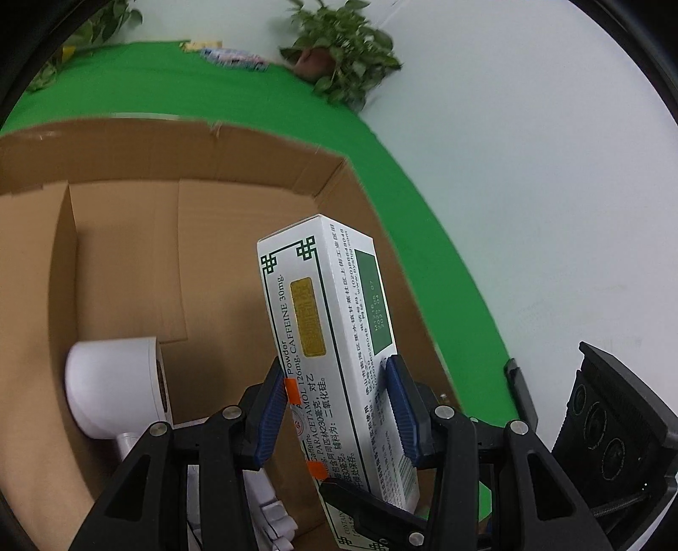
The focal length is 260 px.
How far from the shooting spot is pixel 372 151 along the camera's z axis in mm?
612

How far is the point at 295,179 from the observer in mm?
285

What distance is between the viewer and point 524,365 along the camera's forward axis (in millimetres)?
502

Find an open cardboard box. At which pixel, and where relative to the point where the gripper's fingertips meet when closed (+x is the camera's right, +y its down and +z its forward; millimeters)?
[237,152], offset (-103, -176, 91)

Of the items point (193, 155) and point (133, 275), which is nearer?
point (133, 275)

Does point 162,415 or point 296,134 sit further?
point 296,134

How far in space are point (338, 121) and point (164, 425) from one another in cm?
74.3

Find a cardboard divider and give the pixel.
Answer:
(63,262)

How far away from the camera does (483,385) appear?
0.40 metres

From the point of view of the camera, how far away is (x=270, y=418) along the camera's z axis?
0.08 m

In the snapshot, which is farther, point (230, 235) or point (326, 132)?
point (326, 132)

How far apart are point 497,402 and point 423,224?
0.41 m

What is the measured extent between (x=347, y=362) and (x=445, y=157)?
2.237 feet

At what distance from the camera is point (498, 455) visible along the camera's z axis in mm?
63

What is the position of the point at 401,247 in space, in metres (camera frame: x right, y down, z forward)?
(0.107, -0.078, 0.441)

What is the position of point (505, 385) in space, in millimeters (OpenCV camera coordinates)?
(364, 206, 461)

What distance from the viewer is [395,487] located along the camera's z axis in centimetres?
10.4

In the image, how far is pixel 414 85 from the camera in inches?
23.30

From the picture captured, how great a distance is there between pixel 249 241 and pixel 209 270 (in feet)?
0.18
